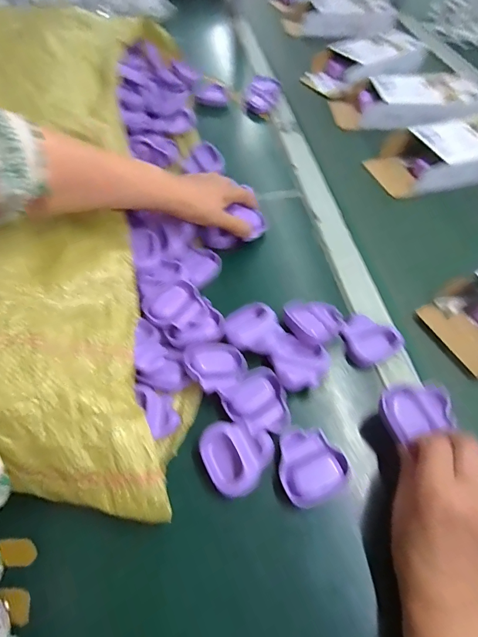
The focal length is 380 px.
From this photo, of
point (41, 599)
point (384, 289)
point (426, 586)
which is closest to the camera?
point (426, 586)

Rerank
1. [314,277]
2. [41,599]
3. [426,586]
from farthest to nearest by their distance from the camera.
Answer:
1. [314,277]
2. [41,599]
3. [426,586]

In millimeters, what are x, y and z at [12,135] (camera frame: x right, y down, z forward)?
(-183, -149, 298)

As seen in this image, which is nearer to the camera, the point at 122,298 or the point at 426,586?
the point at 426,586

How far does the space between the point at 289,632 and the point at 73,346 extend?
28.5 cm

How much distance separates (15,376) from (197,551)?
0.695 feet

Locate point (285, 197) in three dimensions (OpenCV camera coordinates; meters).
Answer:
(0.071, -0.186, 0.581)

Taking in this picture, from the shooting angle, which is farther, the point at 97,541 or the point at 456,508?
the point at 97,541

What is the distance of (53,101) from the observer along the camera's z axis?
421 mm

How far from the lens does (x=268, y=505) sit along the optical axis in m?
0.348

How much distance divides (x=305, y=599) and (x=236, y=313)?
0.857ft

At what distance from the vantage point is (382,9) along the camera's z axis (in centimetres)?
83.0

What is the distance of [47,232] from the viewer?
0.399 meters

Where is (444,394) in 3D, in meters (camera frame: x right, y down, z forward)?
(0.192, 0.070, 0.365)

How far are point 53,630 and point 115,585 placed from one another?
51 mm

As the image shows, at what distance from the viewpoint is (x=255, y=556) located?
330 millimetres

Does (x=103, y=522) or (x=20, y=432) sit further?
(x=103, y=522)

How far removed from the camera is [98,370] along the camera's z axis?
341 millimetres

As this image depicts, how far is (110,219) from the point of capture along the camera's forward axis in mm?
432

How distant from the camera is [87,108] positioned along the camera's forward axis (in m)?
0.437

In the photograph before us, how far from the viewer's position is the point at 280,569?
32.2cm

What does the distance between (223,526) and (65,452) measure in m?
0.152

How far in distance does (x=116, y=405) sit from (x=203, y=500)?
0.400ft
